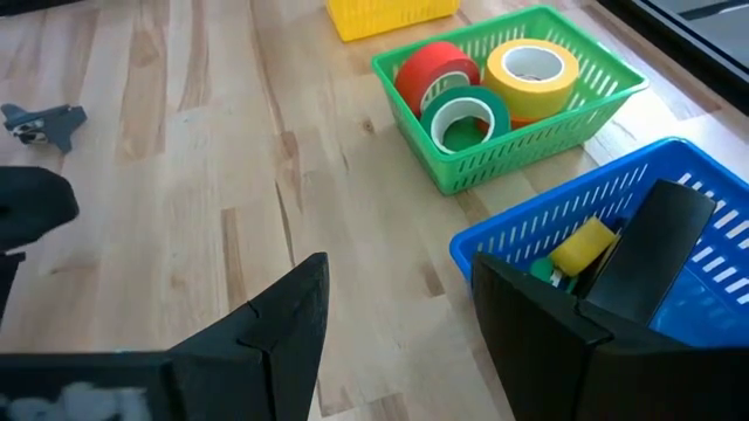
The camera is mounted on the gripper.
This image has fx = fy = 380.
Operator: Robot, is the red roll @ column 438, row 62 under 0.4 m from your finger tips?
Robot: Yes.
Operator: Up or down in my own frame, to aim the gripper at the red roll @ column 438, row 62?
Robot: Up.
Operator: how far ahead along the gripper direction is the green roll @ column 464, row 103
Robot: About 0.178 m.
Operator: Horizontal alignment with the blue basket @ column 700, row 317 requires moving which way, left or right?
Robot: Right.
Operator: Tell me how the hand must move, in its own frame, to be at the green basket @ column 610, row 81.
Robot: 0.153 m right; 0.046 m up; 0.179 m forward.
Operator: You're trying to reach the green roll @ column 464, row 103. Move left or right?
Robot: Right.
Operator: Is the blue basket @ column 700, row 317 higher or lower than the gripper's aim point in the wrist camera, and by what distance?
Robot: 0.073 m down.
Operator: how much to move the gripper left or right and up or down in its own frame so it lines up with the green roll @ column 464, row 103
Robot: 0.053 m right; 0.031 m up.
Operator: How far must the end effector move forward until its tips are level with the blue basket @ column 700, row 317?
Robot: About 0.077 m.
